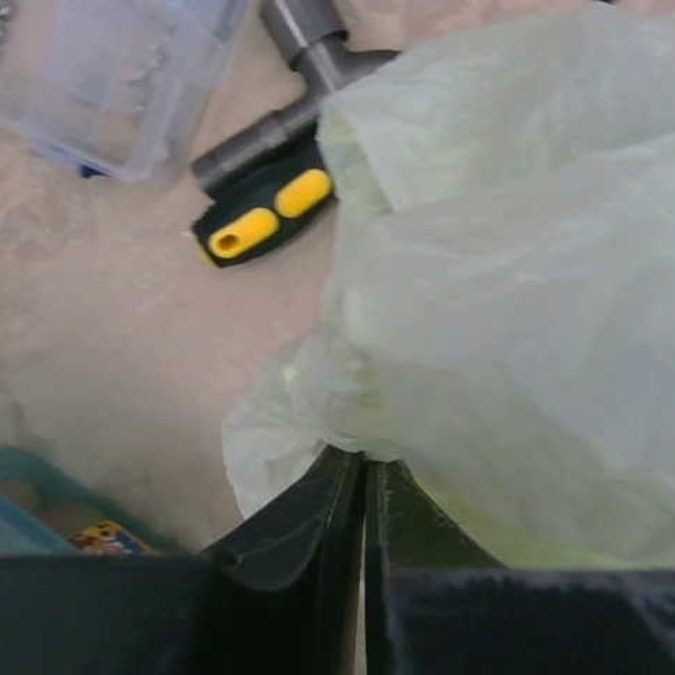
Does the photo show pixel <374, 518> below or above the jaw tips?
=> below
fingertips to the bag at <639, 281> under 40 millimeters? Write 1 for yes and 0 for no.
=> 0
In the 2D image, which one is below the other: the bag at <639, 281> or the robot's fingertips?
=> the robot's fingertips
